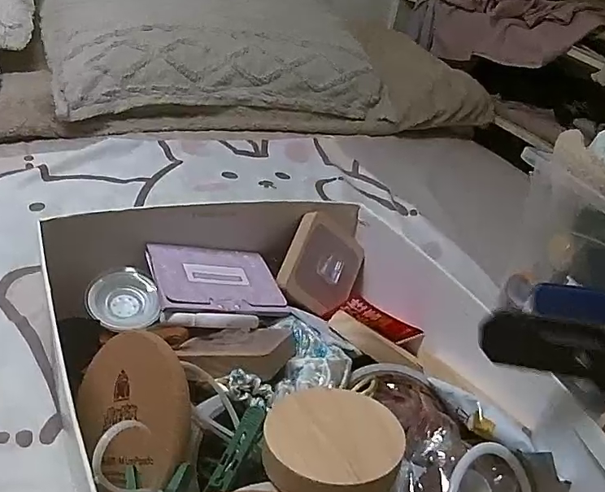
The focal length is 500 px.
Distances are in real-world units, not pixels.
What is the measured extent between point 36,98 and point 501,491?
33.37 inches

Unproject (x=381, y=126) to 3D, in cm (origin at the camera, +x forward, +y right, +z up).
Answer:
(106.6, 17.6, 26.5)

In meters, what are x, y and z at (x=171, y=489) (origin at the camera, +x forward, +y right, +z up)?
(0.185, -0.053, -0.101)

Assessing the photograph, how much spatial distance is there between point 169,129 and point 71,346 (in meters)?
0.621

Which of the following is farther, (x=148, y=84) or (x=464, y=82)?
(x=464, y=82)

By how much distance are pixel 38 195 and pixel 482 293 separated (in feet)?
1.807

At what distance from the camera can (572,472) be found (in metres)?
0.247

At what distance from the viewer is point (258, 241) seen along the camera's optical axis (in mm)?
396

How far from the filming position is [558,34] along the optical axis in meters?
1.057

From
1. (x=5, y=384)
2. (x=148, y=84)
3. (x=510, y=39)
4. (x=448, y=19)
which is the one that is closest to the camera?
(x=5, y=384)

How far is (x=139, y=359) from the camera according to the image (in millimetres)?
233

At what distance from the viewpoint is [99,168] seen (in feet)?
2.098

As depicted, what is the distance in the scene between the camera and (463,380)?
0.333 m

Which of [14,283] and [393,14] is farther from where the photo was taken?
[393,14]

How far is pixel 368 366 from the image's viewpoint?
29.6cm

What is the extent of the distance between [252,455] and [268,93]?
32.53 inches

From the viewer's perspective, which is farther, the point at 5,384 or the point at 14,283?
the point at 14,283

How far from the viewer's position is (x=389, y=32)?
1.400m

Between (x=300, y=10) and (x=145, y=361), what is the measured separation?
1066 millimetres

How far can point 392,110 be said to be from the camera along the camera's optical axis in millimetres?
1091

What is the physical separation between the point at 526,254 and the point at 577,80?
967mm

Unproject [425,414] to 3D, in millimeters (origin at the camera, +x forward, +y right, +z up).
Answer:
(254, 69, -86)

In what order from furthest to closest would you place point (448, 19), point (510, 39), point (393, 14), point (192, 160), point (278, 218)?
point (393, 14) > point (448, 19) > point (510, 39) > point (192, 160) > point (278, 218)
